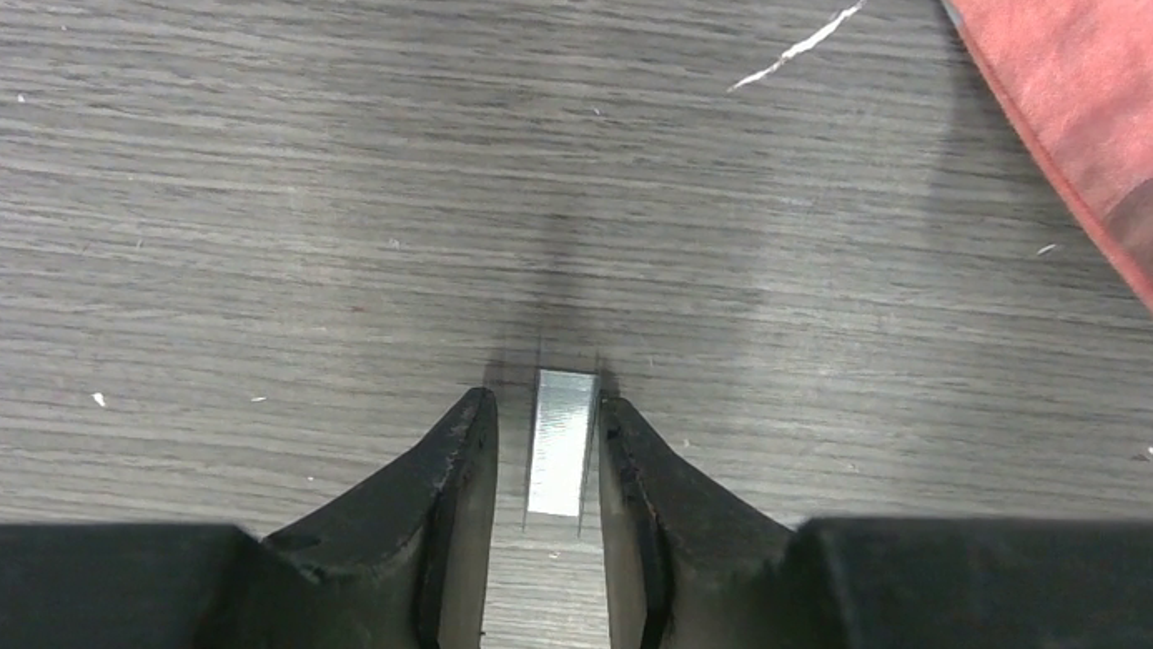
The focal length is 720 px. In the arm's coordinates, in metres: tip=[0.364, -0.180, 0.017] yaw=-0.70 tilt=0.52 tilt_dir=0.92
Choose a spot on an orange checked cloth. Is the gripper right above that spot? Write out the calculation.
Orange checked cloth: at (1105, 7)
Where the gripper would land: (542, 406)
Offset right in the image ~ 0.082 m
Offset up in the image ~ 0.076 m
Image right, in the arm's axes = (cos(yaw), sin(yaw)) = (cos(-0.70), sin(-0.70)) = (0.765, -0.644)
Image up, in the arm's axes = (-sin(yaw), cos(yaw)) = (0.644, 0.765)
Move = offset right * image right + offset up * image up = 0.082 * (0.765, -0.644) + 0.076 * (0.644, 0.765) = (0.112, 0.005) m
Goal = tip + move = (0.364, -0.180) + (0.112, 0.005) = (0.476, -0.175) m
Length of the move = sqrt(0.112**2 + 0.005**2) = 0.112 m
Lined up (within 0.02 m)? 0.112 >= 0.02, so no
